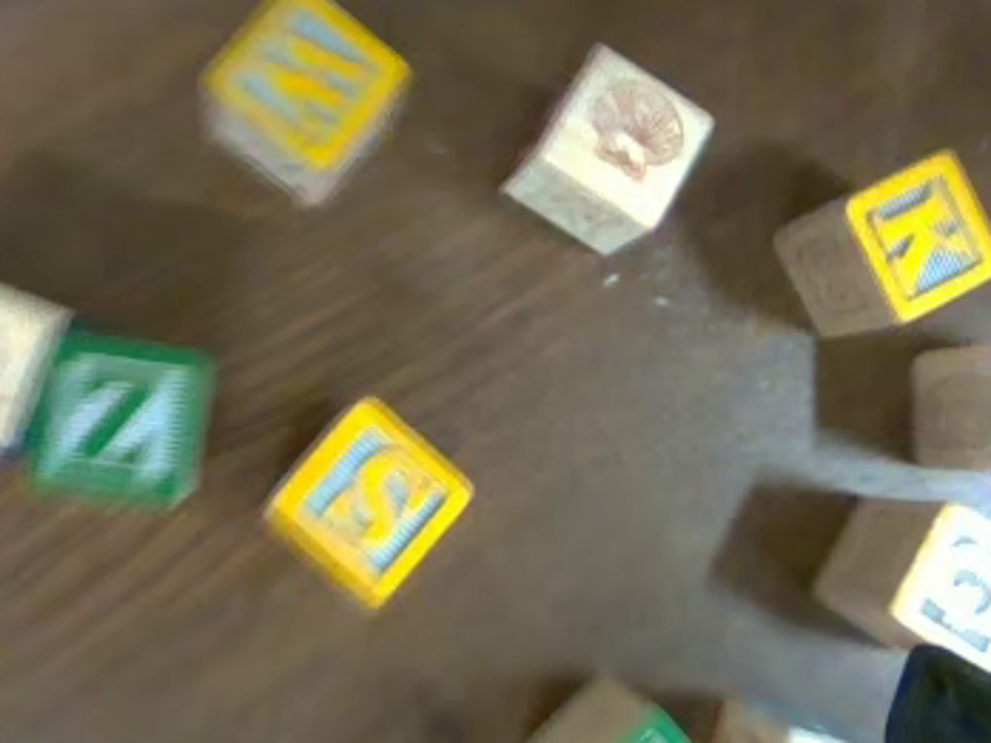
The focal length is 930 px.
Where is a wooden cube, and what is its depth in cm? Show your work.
Position in the image: (596, 180)
Endpoints: (565, 229), (660, 83)
Apparent size = sqrt((660 - 565)**2 + (229 - 83)**2) = 174 px
True size ~ 3.9 cm
Depth = focal length * true size / apparent size = 930 * 3.9 / 174 = 20.8 cm
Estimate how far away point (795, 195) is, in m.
0.247
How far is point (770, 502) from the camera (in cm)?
23.9
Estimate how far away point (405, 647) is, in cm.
22.5
